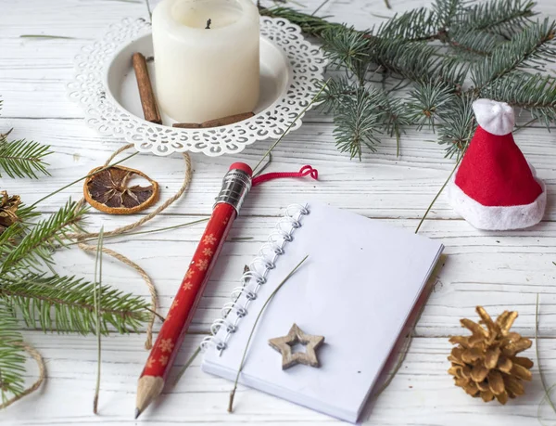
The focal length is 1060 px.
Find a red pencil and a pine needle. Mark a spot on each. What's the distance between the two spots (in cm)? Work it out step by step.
Red pencil: at (193, 285), depth ≈ 60.0 cm
Pine needle: at (96, 314), depth ≈ 57.3 cm
Gap in the image plane ≈ 5.2 cm
Depth gap = 60.0 − 57.3 = 2.7 cm
Total distance = √(gap in the image plane² + depth gap²) = √(5.2² + 2.7²) = 5.9 cm
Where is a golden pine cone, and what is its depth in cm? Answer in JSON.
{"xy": [490, 358], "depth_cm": 54.8}
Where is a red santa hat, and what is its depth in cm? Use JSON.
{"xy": [496, 175], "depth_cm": 63.9}
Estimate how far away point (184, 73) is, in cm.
68.6
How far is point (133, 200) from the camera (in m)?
0.668
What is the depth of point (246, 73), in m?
0.699
